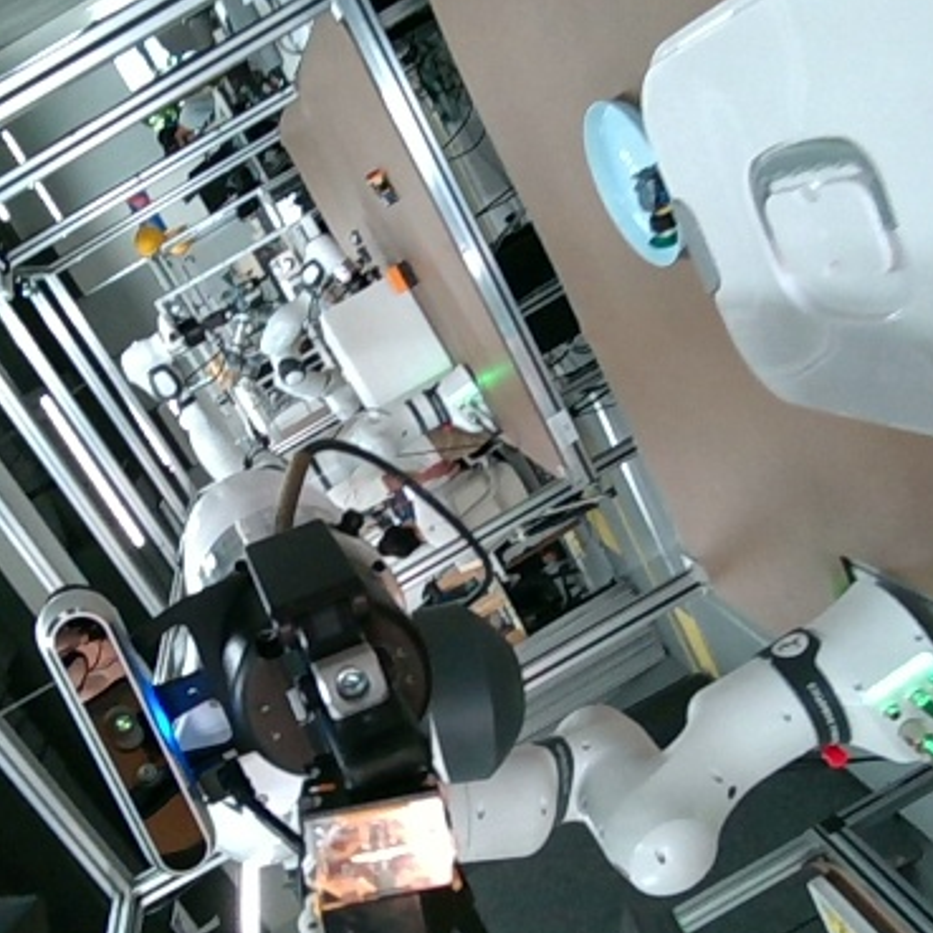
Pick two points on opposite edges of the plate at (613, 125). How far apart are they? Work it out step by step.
True span: about 18.0 cm
Edge pixels: (601, 101), (655, 264)
Span in pixels = sqrt((655 - 601)^2 + (264 - 101)^2) = 172 px
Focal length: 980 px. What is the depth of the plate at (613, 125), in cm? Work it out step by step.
Depth = focal length * true span / span in pixels = 980 * 18.0 / 172 = 102.6 cm
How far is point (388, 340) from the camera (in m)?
2.92
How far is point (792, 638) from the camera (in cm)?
103.3
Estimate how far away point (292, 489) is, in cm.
36.8
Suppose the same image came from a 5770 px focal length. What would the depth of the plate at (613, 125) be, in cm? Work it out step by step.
Depth = focal length * true span / span in pixels = 5770 * 18.0 / 172 = 603.8 cm
